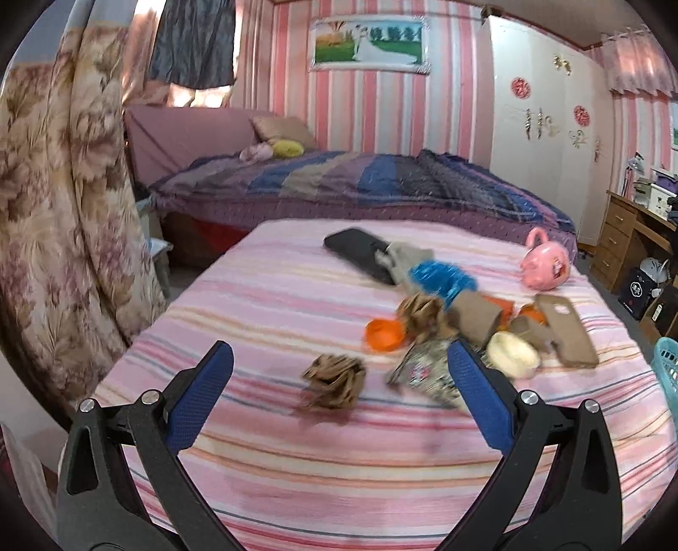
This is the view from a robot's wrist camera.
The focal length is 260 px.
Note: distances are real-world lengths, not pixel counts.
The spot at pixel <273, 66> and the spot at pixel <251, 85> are 0.527m apart.
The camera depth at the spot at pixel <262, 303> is 0.305m.
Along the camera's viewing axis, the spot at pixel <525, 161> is 1.725m out.
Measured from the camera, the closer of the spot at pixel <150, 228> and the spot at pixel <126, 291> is the spot at pixel <126, 291>.
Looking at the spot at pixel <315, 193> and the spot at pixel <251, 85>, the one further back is the spot at pixel <251, 85>.
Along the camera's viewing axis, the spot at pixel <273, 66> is 2.300m out.
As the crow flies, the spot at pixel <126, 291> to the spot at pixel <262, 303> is 0.278m.
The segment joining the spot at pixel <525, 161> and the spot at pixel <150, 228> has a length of 2.781m.
